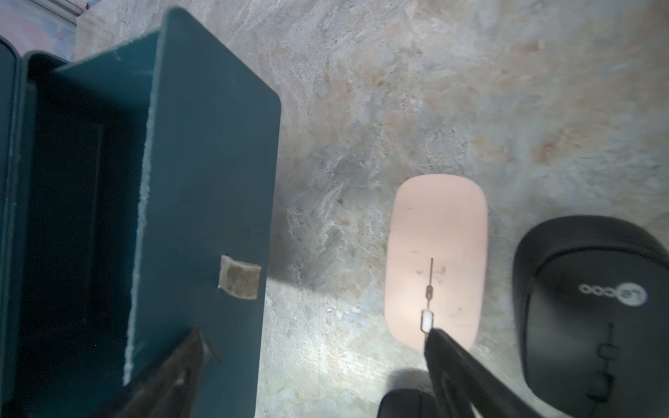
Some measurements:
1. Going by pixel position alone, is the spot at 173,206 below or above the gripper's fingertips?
above
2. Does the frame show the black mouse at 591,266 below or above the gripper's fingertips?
above
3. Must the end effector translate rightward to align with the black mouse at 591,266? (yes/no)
yes
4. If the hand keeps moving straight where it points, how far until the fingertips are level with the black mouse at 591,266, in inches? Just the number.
1.0
